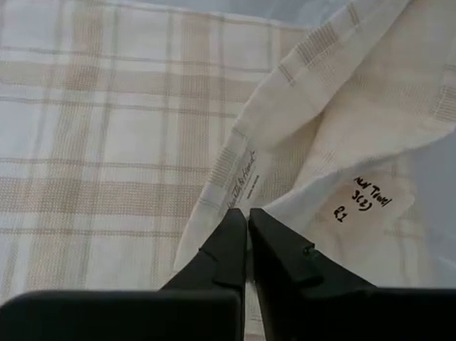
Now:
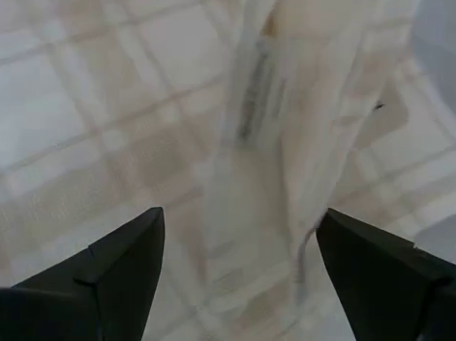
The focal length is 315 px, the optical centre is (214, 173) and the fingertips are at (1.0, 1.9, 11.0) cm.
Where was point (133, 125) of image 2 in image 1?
[186, 174]
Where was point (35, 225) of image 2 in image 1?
[99, 202]
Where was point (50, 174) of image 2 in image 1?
[124, 178]
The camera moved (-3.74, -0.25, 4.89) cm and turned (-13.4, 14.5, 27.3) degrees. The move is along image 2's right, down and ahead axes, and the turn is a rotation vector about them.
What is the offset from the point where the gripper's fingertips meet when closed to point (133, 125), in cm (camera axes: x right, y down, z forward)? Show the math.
Same point in image 1: (186, 174)
Lens distortion: small
Corrected for the turn = (186, 174) rotated by (13.4, -14.5, -27.3) degrees = (89, 133)
Shift in x = 89 − 133 = -44 px
Pixels from centre = 89 − 214 = -125 px
Depth = (focal length × move right − pixels from centre × move ahead) ÷ shift = (315 × (-3.74) − (-125) × 4.89) ÷ (-44) = (-1178.1 − (-611.25)) ÷ (-44) = -566.85 ÷ (-44) = 12.9 cm
Right of the camera = (x − centre x) × depth ÷ focal length = (133 − 214) × 12.9 ÷ 315 = -3.3 cm
Down from the camera = (y − centre y) × depth ÷ focal length = (125 − 173) × 12.9 ÷ 315 = -2.0 cm
From the fingertips = (right, down, depth) − fingertips = (-3.3, -2.0, 12.9) − (1.0, 1.9, 11.0) = (-4.3, -3.9, 1.9) cm
Would closing now pinch that exact spot? no
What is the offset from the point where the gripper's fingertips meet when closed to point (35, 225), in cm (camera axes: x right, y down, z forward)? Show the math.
Same point in image 1: (99, 202)
Lens distortion: small, but there's too little parallax to triangulate reliably
Depth ≈ 11.5 cm
Right of the camera = (x − centre x) × depth ÷ focal length = (35 − 214) × 11.5 ÷ 315 = -6.5 cm
Down from the camera = (y − centre y) × depth ÷ focal length = (225 − 173) × 11.5 ÷ 315 = 1.9 cm
From the fingertips = (right, down, depth) − fingertips = (-6.5, 1.9, 11.5) − (1.0, 1.9, 11.0) = (-7.5, 0.0, 0.5) cm
Would closing now pinch that exact spot? no
